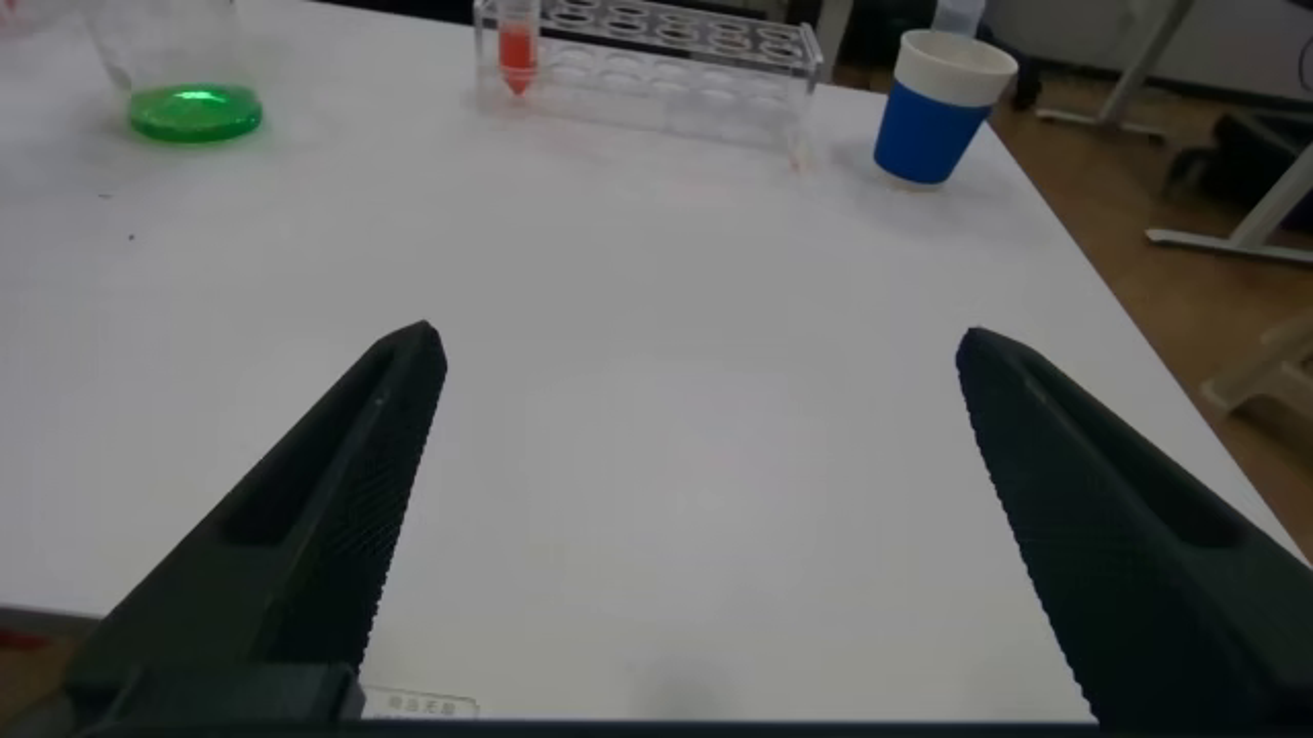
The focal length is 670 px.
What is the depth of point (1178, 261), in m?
2.01
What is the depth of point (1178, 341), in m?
1.70
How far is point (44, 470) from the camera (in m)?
0.24
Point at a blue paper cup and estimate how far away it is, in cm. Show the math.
Pixel: (955, 72)
Edge pixels: (889, 98), (981, 120)
Size in pixels = √((981 - 889)² + (120 - 98)²) = 95 px
Real size ≈ 6.4 cm
Depth = focal length × real size / size in pixels = 670 × 6.4 / 95 = 45.1 cm
